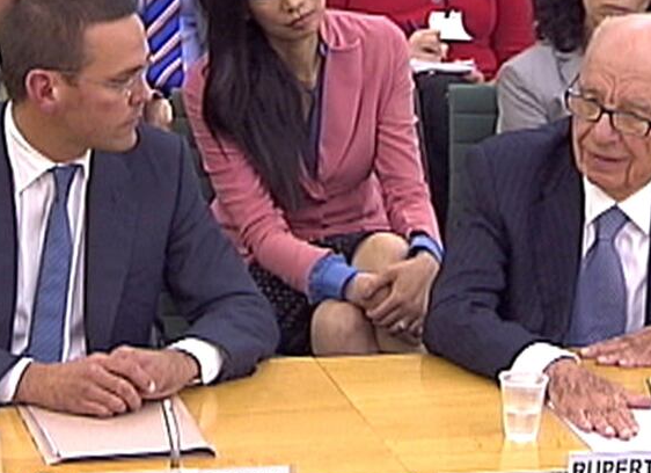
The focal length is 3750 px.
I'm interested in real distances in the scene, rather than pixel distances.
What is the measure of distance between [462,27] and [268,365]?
3801mm

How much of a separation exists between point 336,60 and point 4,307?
220 centimetres

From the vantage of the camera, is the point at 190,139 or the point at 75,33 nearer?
the point at 75,33

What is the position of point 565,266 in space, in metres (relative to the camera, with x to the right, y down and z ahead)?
(0.41, 0.05, 6.45)

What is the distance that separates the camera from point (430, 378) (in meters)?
6.07

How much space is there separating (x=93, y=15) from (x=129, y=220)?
36 centimetres

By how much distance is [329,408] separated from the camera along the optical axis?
226 inches

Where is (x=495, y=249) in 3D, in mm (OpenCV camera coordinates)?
(293, 23, 6470)

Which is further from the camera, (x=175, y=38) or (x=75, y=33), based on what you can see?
(x=175, y=38)

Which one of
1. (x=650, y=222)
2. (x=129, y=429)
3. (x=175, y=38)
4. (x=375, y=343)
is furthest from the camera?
(x=175, y=38)

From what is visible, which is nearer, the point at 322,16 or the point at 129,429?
the point at 129,429

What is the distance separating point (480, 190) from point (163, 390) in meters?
0.99

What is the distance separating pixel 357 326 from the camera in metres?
7.67

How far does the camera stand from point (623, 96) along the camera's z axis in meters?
6.35

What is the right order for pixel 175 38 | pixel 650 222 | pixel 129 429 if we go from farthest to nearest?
pixel 175 38, pixel 650 222, pixel 129 429

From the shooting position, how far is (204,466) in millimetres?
5173

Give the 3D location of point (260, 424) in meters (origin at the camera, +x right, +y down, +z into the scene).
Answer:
(-0.10, 0.28, 5.58)

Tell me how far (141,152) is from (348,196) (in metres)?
1.90

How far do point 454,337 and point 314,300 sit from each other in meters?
1.66

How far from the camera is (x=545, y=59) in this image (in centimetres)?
844

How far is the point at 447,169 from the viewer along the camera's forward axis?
9.05 meters

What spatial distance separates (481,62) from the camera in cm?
996

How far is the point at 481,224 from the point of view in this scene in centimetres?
650
